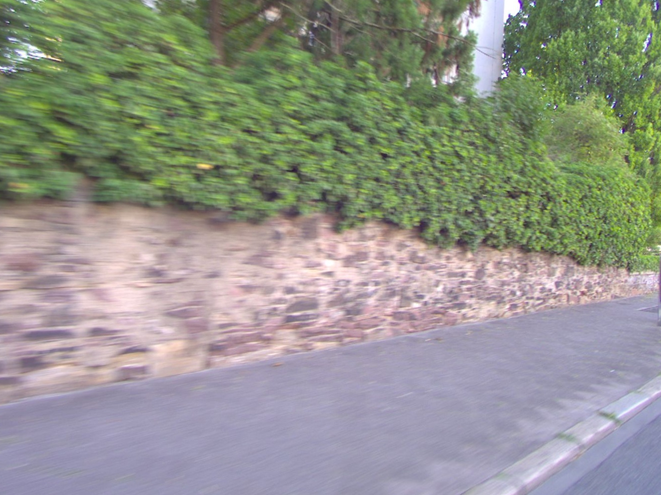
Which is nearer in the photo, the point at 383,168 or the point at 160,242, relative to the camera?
the point at 160,242

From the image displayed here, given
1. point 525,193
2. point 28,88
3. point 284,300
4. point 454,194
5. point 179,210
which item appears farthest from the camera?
point 525,193

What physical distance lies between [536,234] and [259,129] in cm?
647

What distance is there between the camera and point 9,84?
3.30 metres

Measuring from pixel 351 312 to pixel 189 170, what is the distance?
2.87 metres

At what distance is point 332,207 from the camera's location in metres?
6.05

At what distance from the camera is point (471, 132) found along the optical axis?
7751 millimetres

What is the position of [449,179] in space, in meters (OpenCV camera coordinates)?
(1.69, -0.94, 7.29)

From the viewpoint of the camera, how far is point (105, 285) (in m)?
4.17

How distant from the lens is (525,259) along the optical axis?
32.0ft

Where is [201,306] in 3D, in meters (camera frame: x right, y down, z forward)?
(-1.28, 0.57, 4.83)

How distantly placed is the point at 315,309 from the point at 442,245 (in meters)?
2.77

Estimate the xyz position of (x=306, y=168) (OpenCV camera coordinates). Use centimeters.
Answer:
(-28, -82, 539)

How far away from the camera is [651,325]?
9128mm

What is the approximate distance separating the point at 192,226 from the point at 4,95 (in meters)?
1.93

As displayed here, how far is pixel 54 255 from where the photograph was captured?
3823 mm

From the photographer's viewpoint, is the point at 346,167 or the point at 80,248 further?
the point at 346,167

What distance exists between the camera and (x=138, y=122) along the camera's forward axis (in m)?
4.17

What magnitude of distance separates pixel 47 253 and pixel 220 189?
1638 millimetres

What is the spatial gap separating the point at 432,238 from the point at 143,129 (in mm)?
4689

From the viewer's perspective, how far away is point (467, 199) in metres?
7.71

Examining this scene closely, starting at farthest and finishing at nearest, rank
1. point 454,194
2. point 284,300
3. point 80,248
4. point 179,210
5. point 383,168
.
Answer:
point 454,194
point 383,168
point 284,300
point 179,210
point 80,248
